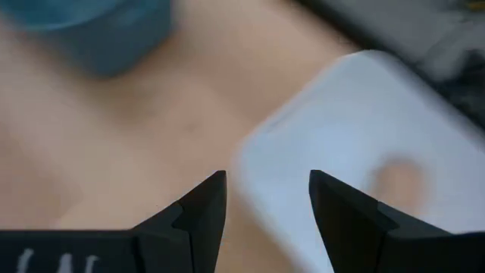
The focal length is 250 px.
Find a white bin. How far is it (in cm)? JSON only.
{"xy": [333, 114], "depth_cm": 22.7}
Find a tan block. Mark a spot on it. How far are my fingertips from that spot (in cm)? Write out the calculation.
Where the fingertips would meet: pixel (267, 179), depth ≈ 10.9 cm
Tan block: pixel (395, 180), depth ≈ 20.6 cm
Ahead = object depth - fingertip depth = 20.6 - 10.9 = 9.7 cm
Right of the fingertips ≈ 11.9 cm
Down from the fingertips ≈ 1.8 cm
Total distance = sqrt(ahead^2 + right^2 + down^2) = sqrt(9.7^2 + 11.9^2 + 1.8^2) = 15.5 cm
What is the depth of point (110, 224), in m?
0.183
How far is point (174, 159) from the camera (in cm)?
20.4
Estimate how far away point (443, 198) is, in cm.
19.9
